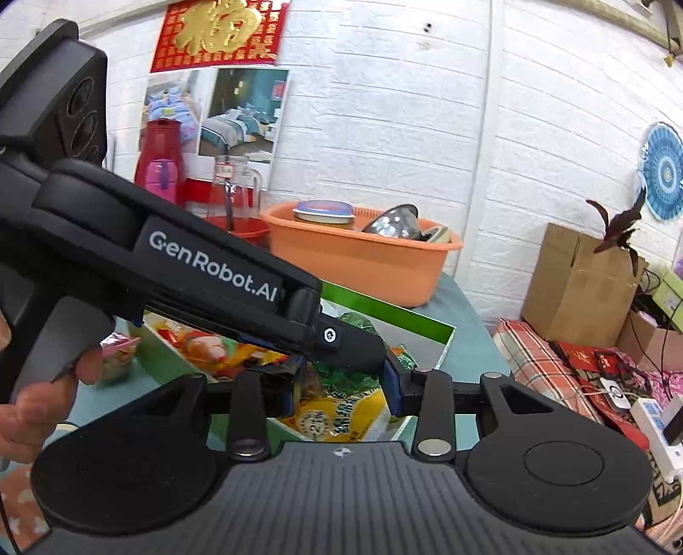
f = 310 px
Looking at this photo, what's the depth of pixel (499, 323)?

Roughly 65.9 cm.

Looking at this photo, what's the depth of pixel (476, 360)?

Roughly 37.1 cm.

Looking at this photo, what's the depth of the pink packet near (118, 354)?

Roughly 22.8 cm.

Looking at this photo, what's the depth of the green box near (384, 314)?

Roughly 34.3 cm.

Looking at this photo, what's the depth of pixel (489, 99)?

Roughly 55.9 cm.

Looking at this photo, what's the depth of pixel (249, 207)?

Roughly 62.9 cm.

